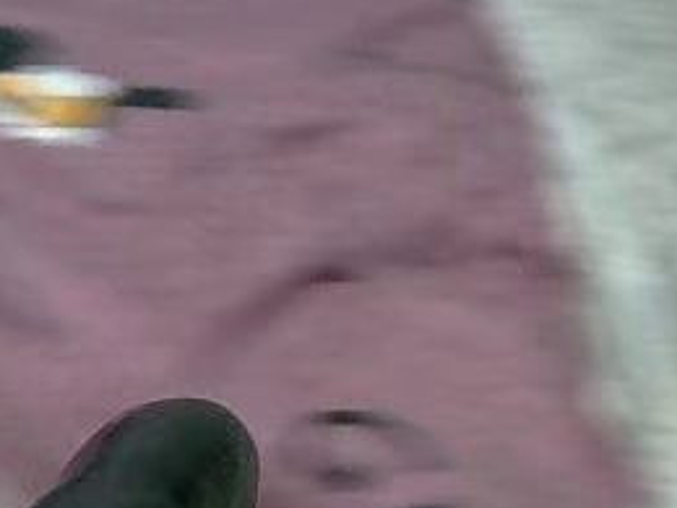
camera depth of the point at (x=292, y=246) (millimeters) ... 463
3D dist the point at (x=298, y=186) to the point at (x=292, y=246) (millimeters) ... 59
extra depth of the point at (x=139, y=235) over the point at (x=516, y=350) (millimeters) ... 71
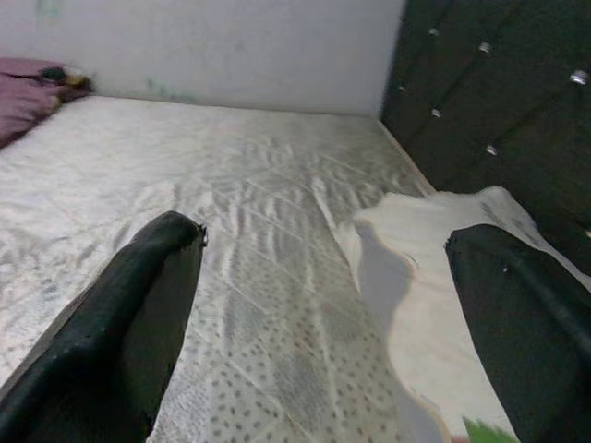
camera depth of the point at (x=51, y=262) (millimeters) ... 616
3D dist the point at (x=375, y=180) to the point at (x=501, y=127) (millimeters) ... 327
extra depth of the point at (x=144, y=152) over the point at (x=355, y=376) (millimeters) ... 462
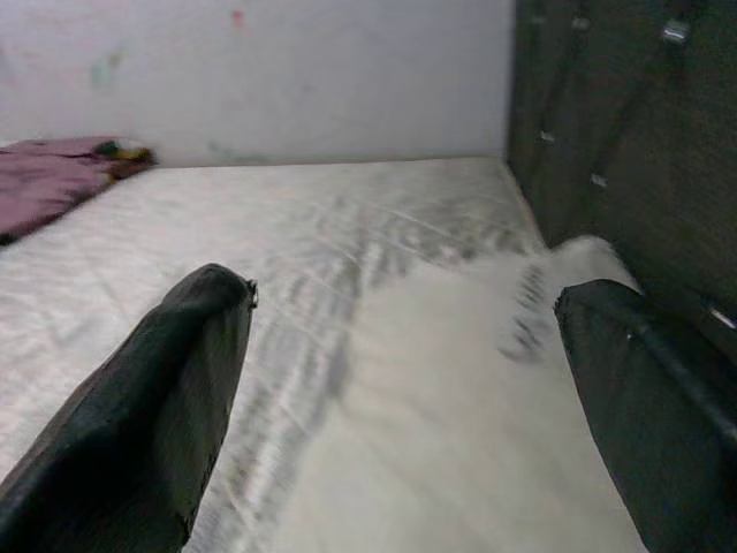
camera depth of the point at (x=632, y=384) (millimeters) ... 77
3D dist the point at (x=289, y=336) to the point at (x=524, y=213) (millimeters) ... 535
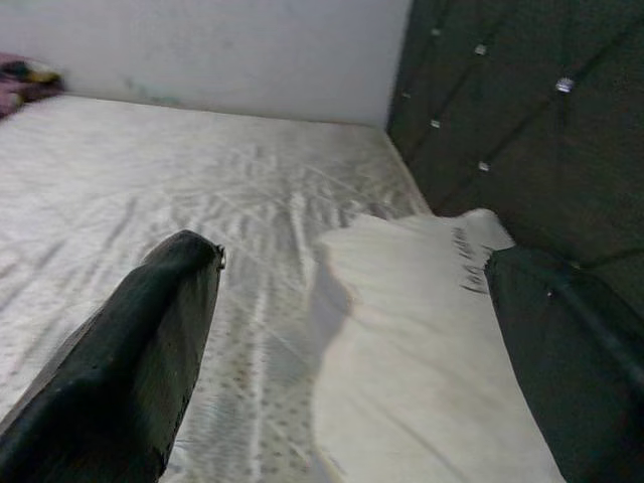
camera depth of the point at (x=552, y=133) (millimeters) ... 551
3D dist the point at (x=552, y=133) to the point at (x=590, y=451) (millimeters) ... 578
